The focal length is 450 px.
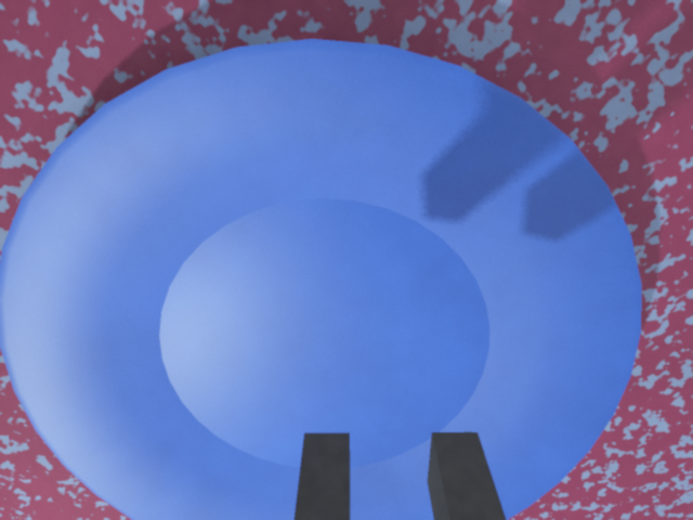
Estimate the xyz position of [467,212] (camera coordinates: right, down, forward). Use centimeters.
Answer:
(4.5, -1.8, 16.7)

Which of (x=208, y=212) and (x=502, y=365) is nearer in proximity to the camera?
(x=208, y=212)

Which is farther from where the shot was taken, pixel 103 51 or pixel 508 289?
pixel 508 289

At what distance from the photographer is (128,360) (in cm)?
19.3

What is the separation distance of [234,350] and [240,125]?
99 mm

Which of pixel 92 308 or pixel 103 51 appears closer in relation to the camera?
pixel 103 51

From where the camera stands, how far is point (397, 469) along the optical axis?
229 mm

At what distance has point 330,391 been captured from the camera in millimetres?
209

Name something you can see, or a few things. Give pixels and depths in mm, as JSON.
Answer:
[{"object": "plate", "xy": [315, 285], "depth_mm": 184}]

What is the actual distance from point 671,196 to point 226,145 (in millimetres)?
170

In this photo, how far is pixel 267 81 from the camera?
136 mm

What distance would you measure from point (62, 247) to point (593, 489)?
286 mm

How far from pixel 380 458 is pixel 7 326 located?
0.17 m

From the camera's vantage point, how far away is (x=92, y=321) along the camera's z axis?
0.18 m

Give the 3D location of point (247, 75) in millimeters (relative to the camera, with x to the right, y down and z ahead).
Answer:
(-30, -55, 134)

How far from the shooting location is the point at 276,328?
0.632 feet

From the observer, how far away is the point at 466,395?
0.21 m

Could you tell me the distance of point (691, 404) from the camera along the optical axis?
223 millimetres
